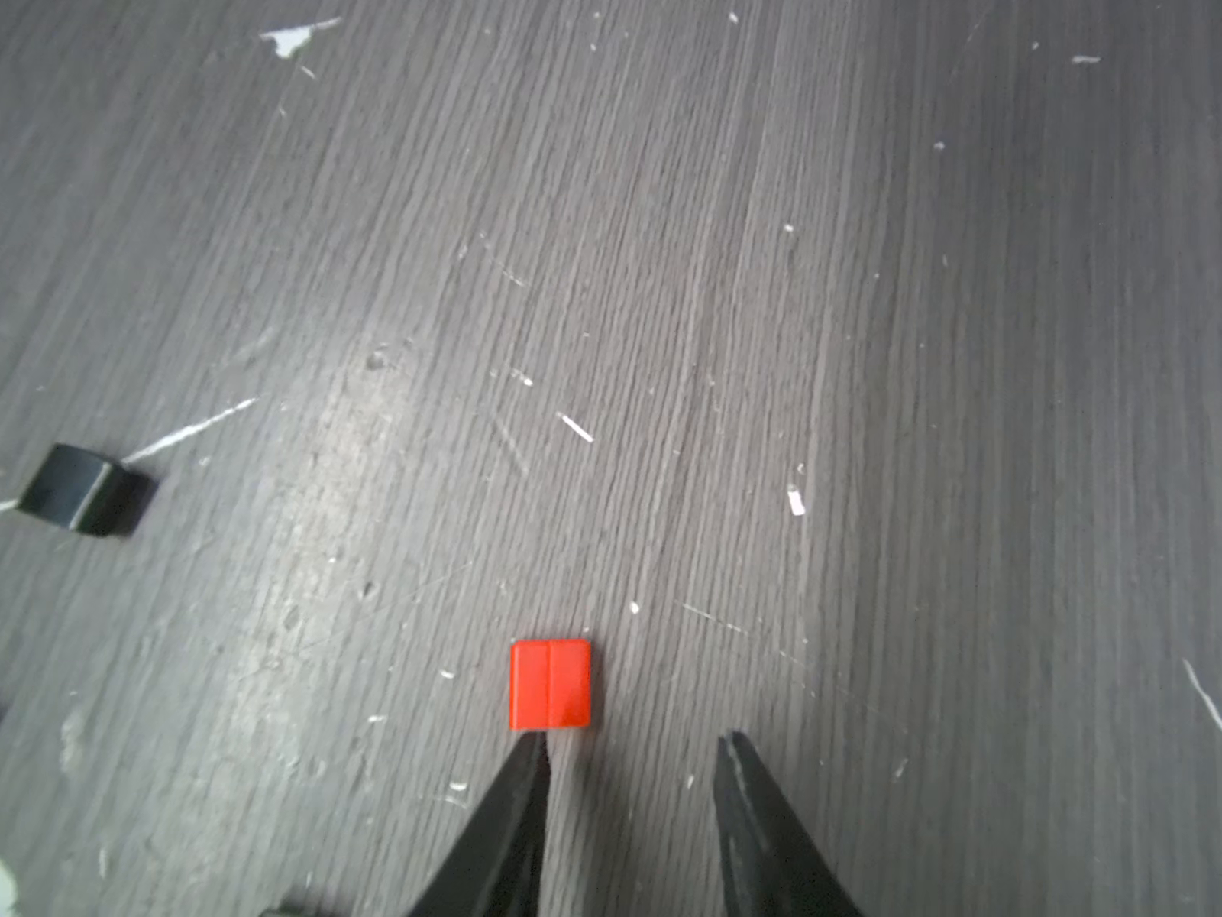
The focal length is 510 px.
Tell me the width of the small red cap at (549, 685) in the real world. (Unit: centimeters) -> 1.7 centimeters
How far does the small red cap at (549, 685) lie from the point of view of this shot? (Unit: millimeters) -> 110 millimeters
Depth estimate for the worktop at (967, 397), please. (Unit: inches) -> 5.5 inches
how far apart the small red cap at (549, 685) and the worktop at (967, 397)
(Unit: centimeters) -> 12.7 centimeters
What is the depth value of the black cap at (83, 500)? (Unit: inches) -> 4.2 inches
